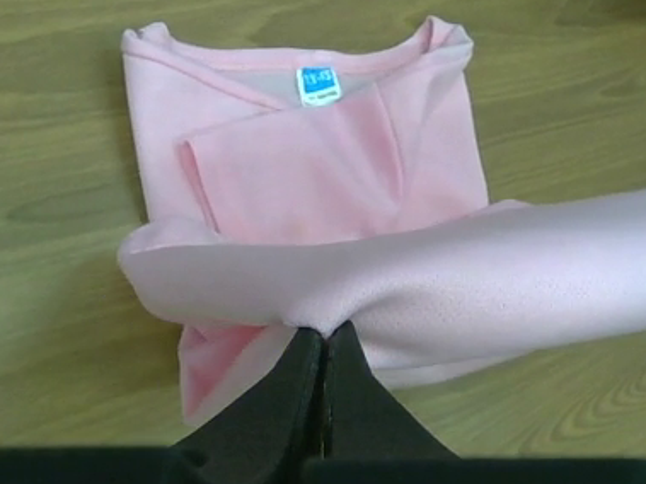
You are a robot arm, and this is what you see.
Prompt: How much larger is the depth of the spot at pixel (346, 200) than that of the spot at pixel (152, 418)? No need to be exact. Tell me briefly.
Response: Something like 2 inches.

Prompt: Depth ordering question: the spot at pixel (396, 224) in front of the spot at pixel (152, 370) relative to the camera? True or false?
Response: False

Prompt: what is distance of the spot at pixel (299, 57) to the camera
No need to be exact. Tell me briefly.
Response: It's roughly 15 inches from the lens.

Prompt: how about the spot at pixel (248, 80), is it farther than 30 inches from the camera
True or false?
Response: False

Prompt: Camera-to-spot at pixel (363, 67) range? No need to be exact. Tell me briefly.
Response: Close to 16 inches.

